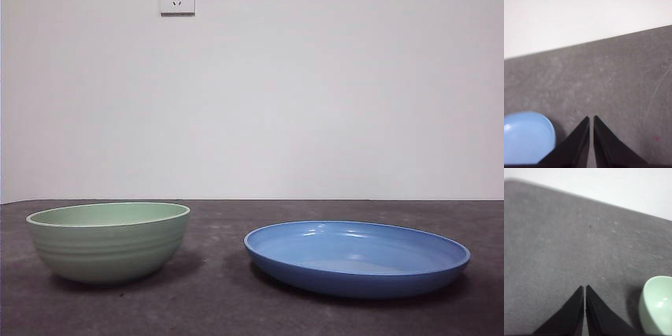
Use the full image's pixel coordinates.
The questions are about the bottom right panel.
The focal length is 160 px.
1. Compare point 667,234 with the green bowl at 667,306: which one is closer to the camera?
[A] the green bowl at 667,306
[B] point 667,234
[A]
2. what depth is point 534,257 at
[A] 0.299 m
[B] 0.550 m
[A]
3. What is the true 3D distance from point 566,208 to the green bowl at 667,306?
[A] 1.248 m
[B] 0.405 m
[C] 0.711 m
[B]
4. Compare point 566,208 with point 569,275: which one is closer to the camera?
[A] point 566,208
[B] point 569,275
[B]
